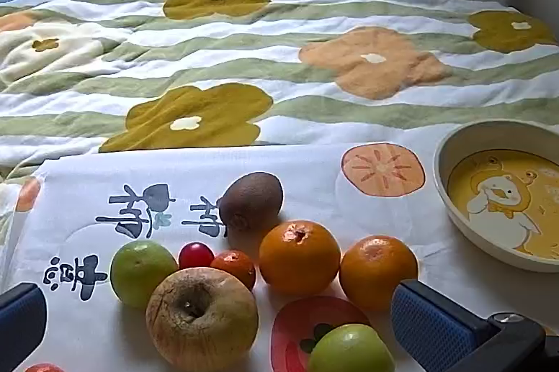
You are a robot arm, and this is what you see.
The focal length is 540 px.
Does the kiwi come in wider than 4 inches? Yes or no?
no
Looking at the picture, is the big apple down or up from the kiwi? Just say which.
down
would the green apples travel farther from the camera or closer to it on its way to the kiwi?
farther
